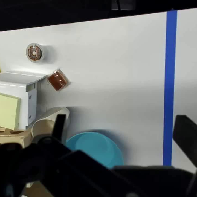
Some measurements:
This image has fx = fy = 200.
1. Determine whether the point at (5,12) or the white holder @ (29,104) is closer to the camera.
The white holder @ (29,104)
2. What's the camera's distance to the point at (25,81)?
~471mm
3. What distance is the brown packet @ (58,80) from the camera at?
~557mm
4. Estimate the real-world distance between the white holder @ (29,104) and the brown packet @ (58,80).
~126mm
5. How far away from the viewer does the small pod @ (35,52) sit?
~510mm
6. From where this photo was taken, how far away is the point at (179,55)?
~514mm
